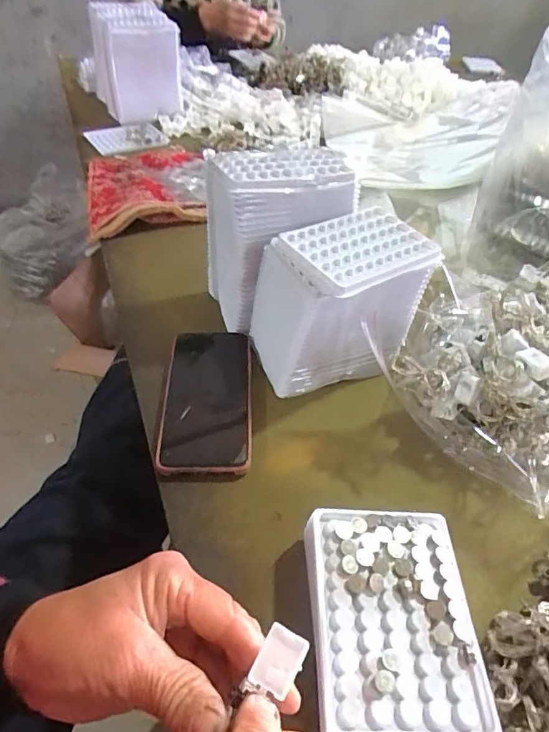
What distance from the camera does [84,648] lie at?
0.728ft

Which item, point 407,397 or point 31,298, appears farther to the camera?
point 31,298

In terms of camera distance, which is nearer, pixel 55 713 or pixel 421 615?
pixel 55 713

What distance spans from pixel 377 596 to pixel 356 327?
0.215 meters

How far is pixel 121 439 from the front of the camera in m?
0.562

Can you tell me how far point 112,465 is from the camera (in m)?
0.521

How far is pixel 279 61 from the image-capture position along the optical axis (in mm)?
1197

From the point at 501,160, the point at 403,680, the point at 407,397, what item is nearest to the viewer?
the point at 403,680

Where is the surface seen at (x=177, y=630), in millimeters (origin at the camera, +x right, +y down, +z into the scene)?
(-52, 142, 257)

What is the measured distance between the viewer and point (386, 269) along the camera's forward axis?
15.80 inches

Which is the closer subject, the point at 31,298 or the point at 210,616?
the point at 210,616

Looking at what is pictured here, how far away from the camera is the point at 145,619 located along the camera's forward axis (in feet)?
0.782

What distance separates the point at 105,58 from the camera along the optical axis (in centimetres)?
86.5

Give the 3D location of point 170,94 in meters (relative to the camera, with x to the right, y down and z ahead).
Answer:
(-0.203, -0.531, 0.938)

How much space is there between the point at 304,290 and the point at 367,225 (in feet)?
0.323

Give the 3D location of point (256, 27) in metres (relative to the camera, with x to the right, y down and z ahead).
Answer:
(-0.051, -0.936, 1.326)

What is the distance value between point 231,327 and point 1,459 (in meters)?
0.947

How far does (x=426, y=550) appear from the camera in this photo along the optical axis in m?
0.326

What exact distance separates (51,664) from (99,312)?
3.898ft

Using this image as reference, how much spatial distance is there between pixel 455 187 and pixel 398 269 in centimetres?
45.3

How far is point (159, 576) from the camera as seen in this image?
0.818 ft

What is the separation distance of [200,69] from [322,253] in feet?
2.594

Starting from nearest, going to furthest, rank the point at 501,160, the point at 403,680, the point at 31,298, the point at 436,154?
1. the point at 403,680
2. the point at 501,160
3. the point at 436,154
4. the point at 31,298
